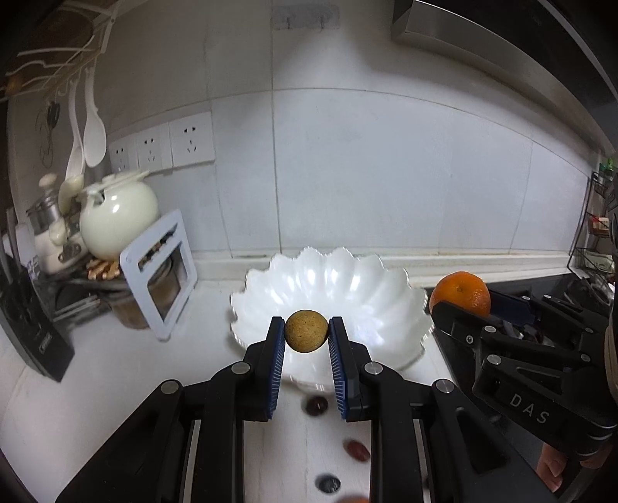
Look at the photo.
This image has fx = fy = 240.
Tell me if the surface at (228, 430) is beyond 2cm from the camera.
yes
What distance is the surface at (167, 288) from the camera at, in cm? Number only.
36.7
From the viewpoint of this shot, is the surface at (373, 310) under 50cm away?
yes
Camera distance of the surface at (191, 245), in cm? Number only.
46.1
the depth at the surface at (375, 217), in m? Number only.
0.432
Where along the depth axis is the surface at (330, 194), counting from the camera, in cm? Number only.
41.0
